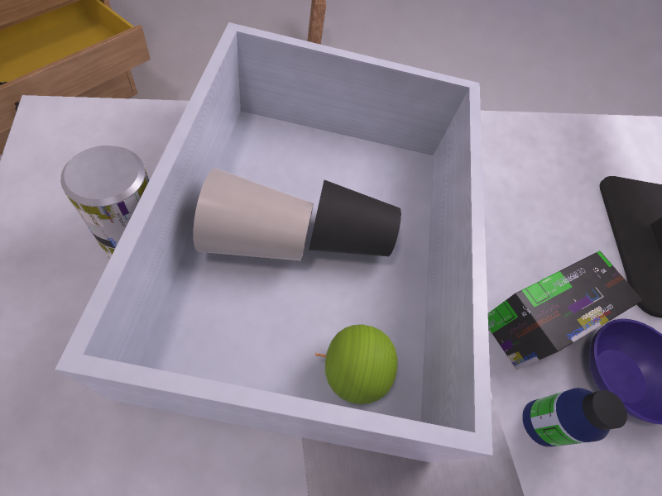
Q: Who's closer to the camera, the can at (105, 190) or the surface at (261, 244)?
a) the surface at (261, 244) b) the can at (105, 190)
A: b
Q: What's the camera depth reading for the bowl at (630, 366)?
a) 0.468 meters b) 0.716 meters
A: a
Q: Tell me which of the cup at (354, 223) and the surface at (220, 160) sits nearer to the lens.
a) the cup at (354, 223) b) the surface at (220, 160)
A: a
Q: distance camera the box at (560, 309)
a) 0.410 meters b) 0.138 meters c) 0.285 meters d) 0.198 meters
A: a
